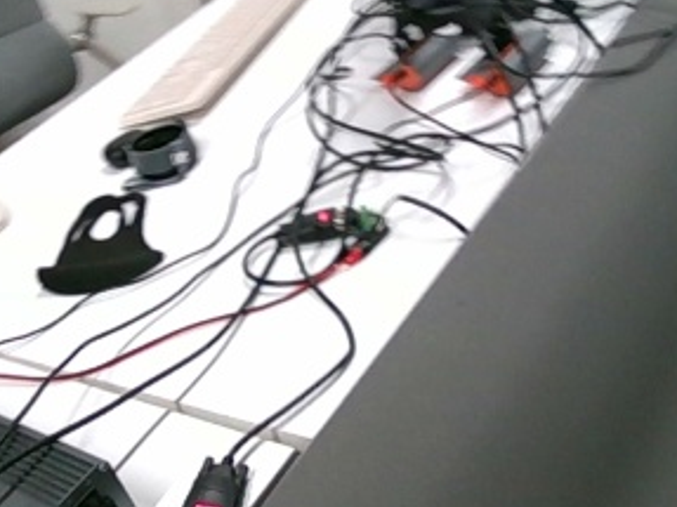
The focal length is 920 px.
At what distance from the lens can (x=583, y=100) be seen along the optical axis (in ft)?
2.897

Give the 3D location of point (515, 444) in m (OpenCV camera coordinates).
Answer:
(0.108, 0.118, 0.555)

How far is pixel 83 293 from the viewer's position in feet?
2.739

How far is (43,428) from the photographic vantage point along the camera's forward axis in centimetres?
68.8

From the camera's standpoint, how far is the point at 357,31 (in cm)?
114.9

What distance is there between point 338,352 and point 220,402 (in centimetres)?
9.4

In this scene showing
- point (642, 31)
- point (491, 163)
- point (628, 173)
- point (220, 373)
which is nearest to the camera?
point (220, 373)

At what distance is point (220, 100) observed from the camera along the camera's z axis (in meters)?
1.124

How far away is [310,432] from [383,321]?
117 mm

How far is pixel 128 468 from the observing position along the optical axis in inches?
24.70

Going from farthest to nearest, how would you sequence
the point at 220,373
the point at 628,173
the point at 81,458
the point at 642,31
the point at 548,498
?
the point at 642,31 → the point at 628,173 → the point at 220,373 → the point at 81,458 → the point at 548,498

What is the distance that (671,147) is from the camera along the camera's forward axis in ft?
2.558

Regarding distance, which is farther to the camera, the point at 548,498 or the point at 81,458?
the point at 81,458

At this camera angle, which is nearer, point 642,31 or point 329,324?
point 329,324

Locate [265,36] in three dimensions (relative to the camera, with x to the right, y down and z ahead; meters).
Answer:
(-0.097, -0.287, 1.236)

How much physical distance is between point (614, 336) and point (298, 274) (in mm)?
273

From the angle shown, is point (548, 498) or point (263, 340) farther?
point (263, 340)

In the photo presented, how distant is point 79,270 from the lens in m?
0.850

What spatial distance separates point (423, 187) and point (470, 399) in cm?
28.6

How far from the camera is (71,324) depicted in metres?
0.799

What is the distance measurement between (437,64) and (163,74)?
38.1 centimetres

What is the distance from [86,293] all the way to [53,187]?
25.4 centimetres

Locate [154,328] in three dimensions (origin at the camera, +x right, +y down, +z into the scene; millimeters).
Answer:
(-153, 64, 760)
